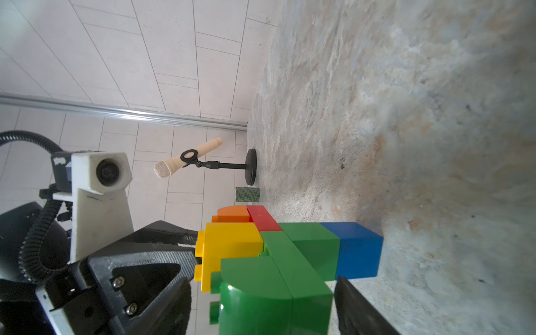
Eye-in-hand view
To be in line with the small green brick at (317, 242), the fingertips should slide 4.2 cm right.
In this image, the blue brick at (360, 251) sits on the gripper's right.
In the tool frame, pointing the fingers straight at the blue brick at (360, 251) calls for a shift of 7.8 cm right and 2.6 cm down.
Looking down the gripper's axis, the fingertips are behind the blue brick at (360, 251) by 4.5 cm.
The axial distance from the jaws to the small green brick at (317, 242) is 4.2 cm.
